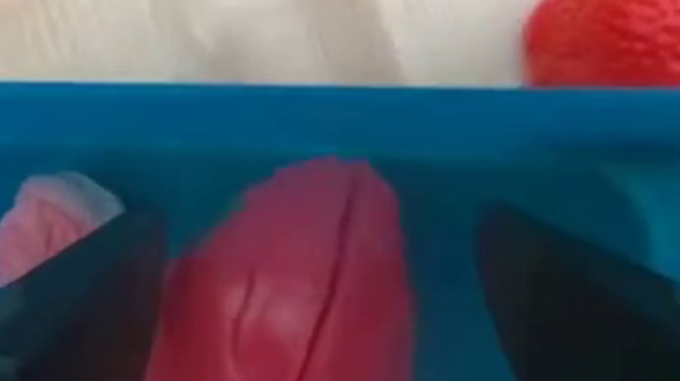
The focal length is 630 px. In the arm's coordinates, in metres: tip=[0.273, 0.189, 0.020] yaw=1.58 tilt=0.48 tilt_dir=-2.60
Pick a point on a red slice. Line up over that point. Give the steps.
Red slice: at (278, 380)
Where the gripper would land: (331, 219)
Error right in the image ~ -0.007 m
Error up in the image ~ -0.025 m
Image right, in the arm's axes = (cos(yaw), sin(yaw)) = (cos(1.58), sin(1.58)) = (-0.009, 1.000)
Image up, in the arm's axes = (-sin(yaw), cos(yaw)) = (-1.000, -0.009)
Move = error right * image right + error up * image up = -0.007 * (-0.009, 1.000) + (-0.025) * (-1.000, -0.009) = (0.025, -0.007) m
Goal = tip + move = (0.273, 0.189) + (0.025, -0.007) = (0.298, 0.182) m
Distance to move = sqrt(0.025**2 + (-0.007)**2) = 0.026 m
Lined up to begin with (within 0.02 m)? 0.026 >= 0.02, so no
